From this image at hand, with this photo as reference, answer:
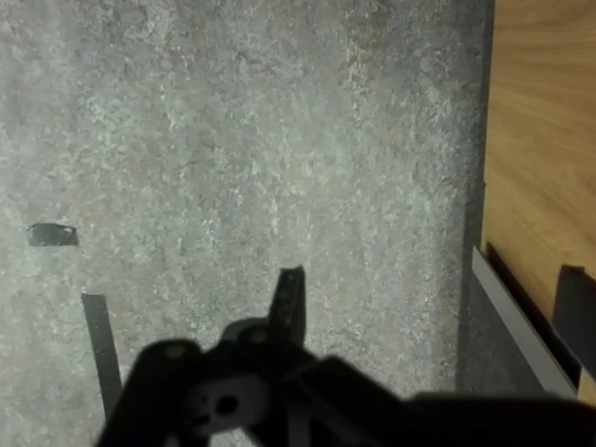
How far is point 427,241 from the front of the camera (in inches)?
35.88

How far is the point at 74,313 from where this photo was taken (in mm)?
1050

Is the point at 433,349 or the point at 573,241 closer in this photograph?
the point at 573,241

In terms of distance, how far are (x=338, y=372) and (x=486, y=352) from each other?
2.887 feet

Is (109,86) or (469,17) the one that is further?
(109,86)

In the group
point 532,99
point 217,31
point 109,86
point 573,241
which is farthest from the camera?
point 109,86

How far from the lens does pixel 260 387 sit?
11.2 cm

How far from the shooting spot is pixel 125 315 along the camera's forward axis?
1.041 metres

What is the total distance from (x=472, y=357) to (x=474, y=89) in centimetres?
55.0

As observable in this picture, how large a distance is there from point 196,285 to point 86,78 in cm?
43.4

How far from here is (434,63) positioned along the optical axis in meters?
0.798

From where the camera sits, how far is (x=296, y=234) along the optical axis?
3.063 feet

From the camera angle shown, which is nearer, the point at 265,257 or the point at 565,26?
the point at 565,26

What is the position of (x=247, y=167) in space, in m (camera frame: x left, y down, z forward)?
(0.093, -0.104, 0.896)

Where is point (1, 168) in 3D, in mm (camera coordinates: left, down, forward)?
(555, -103, 946)

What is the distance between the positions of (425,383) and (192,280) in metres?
0.552

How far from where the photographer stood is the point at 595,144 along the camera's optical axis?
0.409 meters

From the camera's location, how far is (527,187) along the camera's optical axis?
576 mm

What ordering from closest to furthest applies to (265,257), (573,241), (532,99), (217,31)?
(573,241), (532,99), (217,31), (265,257)

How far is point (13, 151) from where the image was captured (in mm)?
932

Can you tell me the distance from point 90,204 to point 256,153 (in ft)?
1.129

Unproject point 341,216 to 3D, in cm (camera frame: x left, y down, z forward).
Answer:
(-8.4, -1.3, 91.2)

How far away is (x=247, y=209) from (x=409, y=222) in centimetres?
31.2
